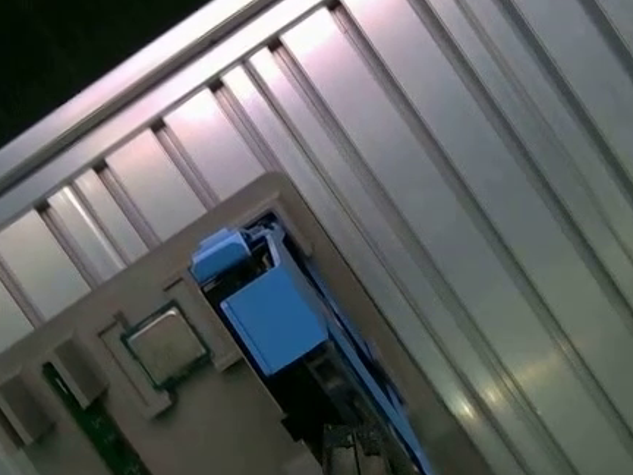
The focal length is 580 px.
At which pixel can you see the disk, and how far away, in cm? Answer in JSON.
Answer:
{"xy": [276, 320], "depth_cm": 17.1}

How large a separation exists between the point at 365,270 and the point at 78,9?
968 mm

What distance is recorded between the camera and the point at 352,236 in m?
0.32

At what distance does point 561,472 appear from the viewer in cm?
34.0

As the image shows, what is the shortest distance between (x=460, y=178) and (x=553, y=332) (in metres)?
0.10

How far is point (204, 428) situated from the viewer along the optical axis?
1.066 ft

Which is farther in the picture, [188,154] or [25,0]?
[25,0]

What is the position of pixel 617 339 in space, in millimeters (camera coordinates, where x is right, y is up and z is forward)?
(172, -58, 332)

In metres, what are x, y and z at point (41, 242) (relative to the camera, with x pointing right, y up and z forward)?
(-0.153, -0.003, 0.322)

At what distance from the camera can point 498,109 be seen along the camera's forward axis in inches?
12.53

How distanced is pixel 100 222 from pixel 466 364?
0.22m

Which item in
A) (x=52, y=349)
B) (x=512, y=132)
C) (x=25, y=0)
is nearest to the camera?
(x=52, y=349)

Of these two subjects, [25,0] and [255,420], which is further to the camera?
[25,0]

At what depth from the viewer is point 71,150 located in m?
0.32

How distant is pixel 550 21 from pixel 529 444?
0.788 ft

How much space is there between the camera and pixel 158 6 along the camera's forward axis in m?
1.05

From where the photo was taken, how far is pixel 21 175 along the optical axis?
0.32 m

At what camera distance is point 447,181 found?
1.062ft
